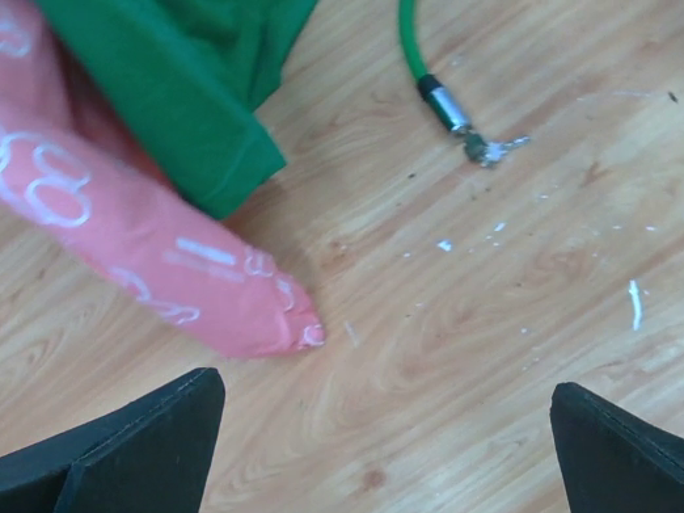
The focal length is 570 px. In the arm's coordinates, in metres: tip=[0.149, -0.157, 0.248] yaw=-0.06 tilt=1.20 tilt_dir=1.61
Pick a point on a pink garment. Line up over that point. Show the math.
Pink garment: at (150, 249)
Where the gripper would land: (480, 461)
Error right in the picture ≈ -0.142 m
Error up in the picture ≈ 0.089 m
Picture right, in the arm's axes = (cos(yaw), sin(yaw)) = (cos(-0.06), sin(-0.06)) = (0.998, -0.060)
Picture up, in the arm's axes = (-sin(yaw), cos(yaw)) = (0.060, 0.998)
Move = error right × picture right + error up × picture up = -0.142 × (0.998, -0.060) + 0.089 × (0.060, 0.998) = (-0.136, 0.097) m
Target = tip + move = (0.149, -0.157) + (-0.136, 0.097) = (0.013, -0.060) m
Length of the move = √((-0.136)² + 0.097²) = 0.167 m
Lined up before moving (within 0.02 m)? 0.167 ≥ 0.02, so no
